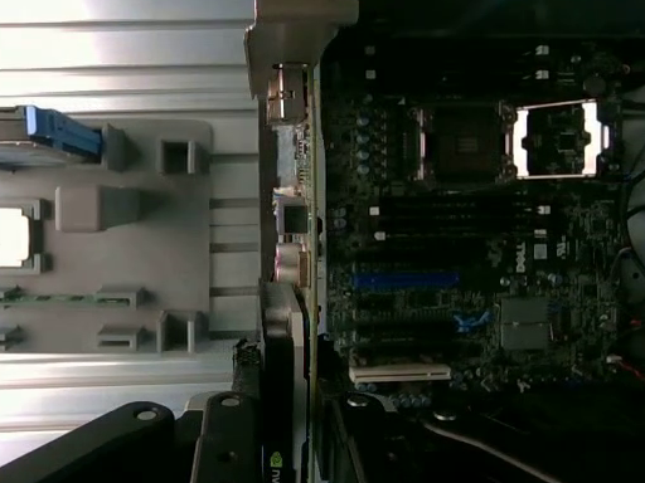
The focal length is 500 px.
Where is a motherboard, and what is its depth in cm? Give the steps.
Position in the image: (474, 172)
Opposite edges: (474, 42), (474, 389)
Apparent span = 389 - 42 = 347 px
Physical span ≈ 30.4 cm
Depth = focal length × physical span / apparent span = 500 × 30.4 / 347 = 43.8 cm
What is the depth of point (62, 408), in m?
0.446
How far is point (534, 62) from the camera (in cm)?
42.3
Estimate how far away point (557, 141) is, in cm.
43.3
